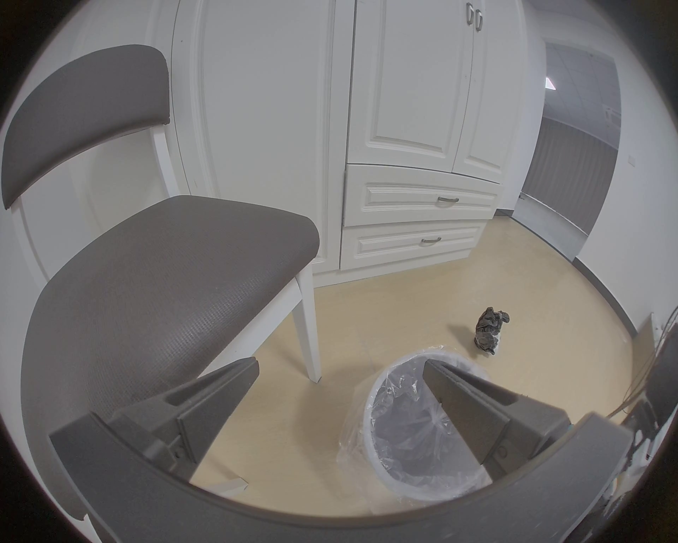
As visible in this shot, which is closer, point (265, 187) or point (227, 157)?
point (227, 157)

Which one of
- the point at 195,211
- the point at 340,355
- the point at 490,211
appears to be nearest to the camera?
the point at 195,211

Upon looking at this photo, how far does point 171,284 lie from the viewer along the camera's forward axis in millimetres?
99

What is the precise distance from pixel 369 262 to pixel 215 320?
630mm

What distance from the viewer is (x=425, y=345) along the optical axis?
0.537m

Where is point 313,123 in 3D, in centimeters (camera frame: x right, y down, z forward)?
(-5.7, -34.0, 34.5)

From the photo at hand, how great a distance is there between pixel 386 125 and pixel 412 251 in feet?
1.589

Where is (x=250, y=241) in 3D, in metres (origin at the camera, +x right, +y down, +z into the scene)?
(-0.073, -0.025, 0.142)

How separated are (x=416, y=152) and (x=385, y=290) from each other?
1.641 ft

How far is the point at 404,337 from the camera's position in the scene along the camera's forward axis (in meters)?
0.560

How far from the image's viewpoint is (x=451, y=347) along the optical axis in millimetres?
523

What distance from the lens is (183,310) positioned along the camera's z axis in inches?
3.37

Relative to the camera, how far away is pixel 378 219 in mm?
558

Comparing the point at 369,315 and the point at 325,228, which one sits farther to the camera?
the point at 369,315

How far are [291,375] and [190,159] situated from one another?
595mm

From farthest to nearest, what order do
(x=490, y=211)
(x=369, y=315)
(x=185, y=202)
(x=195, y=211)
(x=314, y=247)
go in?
(x=490, y=211)
(x=369, y=315)
(x=185, y=202)
(x=195, y=211)
(x=314, y=247)

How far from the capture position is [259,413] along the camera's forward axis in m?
0.365

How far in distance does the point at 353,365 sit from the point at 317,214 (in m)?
0.441

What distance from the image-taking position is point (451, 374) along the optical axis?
0.215 ft

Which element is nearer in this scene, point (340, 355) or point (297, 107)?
point (297, 107)

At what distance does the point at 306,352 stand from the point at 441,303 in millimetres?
592

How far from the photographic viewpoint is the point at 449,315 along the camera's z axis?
62.7 centimetres

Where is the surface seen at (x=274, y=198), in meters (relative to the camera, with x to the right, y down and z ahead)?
(-0.166, -0.187, 0.435)
